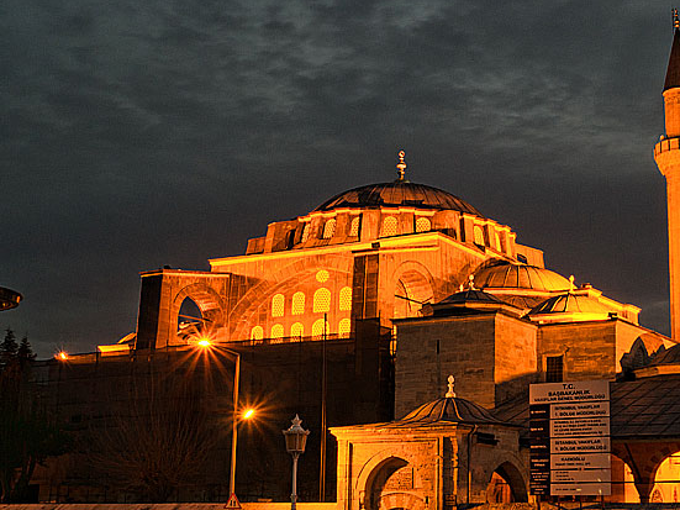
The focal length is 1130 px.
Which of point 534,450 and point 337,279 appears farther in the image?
point 337,279

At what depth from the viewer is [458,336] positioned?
47794 mm

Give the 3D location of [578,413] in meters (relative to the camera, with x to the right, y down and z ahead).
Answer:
(5.41, 3.59, 25.51)

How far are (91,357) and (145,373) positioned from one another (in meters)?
5.09

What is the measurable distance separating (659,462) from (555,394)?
658 inches

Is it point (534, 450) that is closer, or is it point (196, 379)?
point (534, 450)

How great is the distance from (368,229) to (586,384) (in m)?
44.4

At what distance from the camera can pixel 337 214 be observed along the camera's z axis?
234 feet

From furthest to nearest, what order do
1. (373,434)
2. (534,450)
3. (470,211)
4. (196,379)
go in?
(470,211)
(196,379)
(373,434)
(534,450)

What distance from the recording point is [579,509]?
28430mm

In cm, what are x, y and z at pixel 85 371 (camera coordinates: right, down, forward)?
(-1377, 629, 6115)

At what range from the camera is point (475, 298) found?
1917 inches

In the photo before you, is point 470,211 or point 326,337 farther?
point 470,211

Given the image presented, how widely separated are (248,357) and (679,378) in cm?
2203

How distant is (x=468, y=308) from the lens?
48.3m

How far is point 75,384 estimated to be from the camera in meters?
61.0

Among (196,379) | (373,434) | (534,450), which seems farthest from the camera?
(196,379)

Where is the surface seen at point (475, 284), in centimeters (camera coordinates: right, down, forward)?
(737, 162, 6141)

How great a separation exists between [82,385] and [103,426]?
2.98m

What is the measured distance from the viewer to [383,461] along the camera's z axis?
33387 millimetres

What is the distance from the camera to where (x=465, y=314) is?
158ft

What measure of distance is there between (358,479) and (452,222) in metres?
37.5

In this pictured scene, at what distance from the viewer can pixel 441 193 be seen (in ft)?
248
